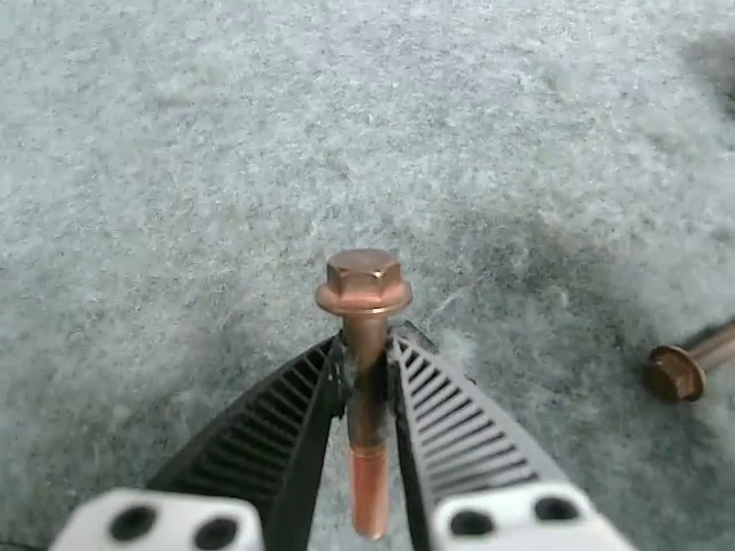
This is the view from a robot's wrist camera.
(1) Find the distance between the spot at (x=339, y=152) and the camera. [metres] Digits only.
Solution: 0.247
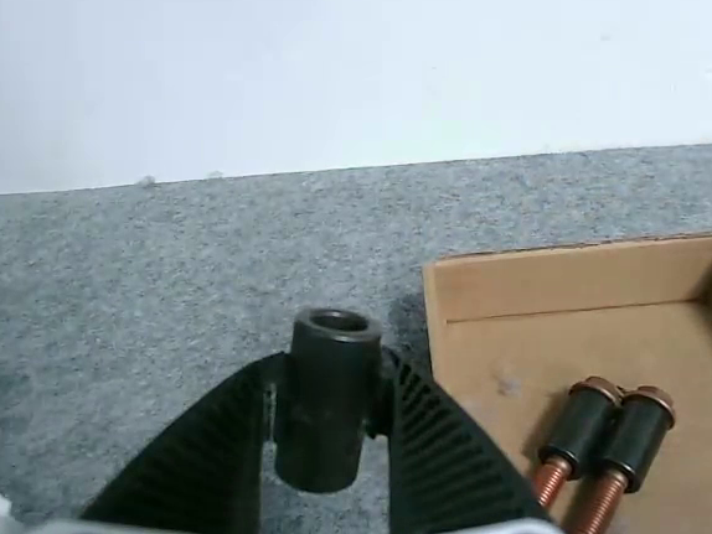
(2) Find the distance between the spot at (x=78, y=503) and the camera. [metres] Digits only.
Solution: 0.236
